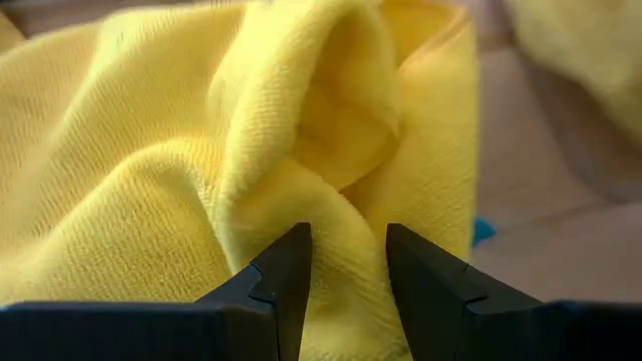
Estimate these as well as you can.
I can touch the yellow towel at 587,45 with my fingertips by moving 11.1 cm to the right, 6.5 cm up and 6.4 cm forward.
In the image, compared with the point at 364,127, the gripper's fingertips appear lower.
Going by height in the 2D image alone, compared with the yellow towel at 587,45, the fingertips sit lower.
